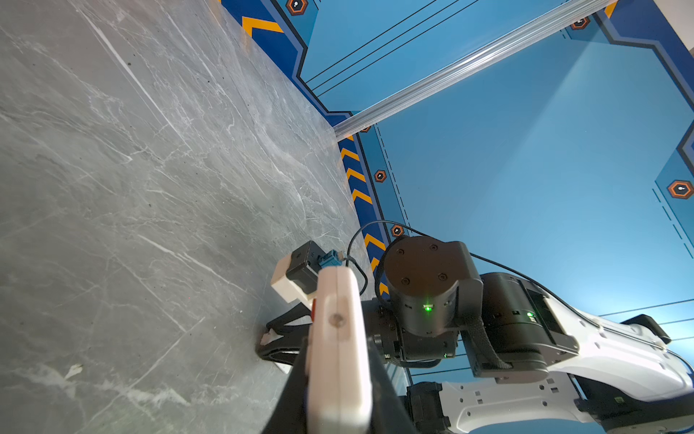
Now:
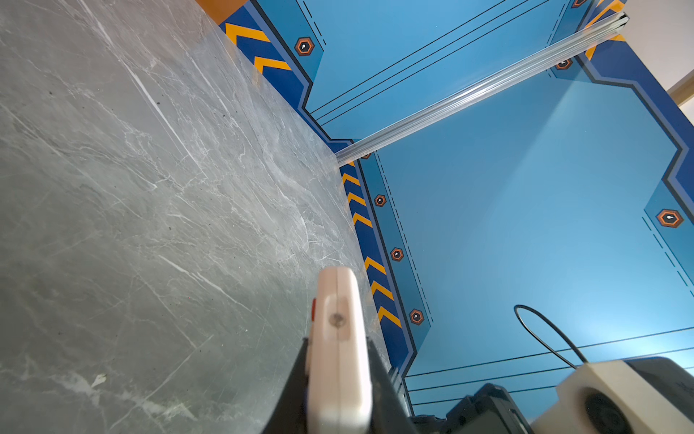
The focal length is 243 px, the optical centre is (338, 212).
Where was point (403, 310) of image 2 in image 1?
hidden
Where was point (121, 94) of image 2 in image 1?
[82, 51]
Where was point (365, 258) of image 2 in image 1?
[365, 235]
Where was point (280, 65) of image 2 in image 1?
[271, 26]
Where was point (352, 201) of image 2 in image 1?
[352, 177]
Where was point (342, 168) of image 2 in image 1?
[340, 143]
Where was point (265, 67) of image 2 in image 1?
[254, 29]
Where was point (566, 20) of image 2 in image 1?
out of view
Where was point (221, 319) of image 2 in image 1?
[213, 301]
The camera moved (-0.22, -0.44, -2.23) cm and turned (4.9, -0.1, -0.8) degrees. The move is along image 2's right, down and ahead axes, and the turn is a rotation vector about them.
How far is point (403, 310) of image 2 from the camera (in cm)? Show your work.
Match in image 1: hidden, so can't triangulate
Estimated depth: about 81.4 cm
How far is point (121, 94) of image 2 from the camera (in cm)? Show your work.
Match in image 1: (82, 51)
Lens distortion: small, but non-square pixels can throw off triangulation
Estimated depth: about 24.0 cm
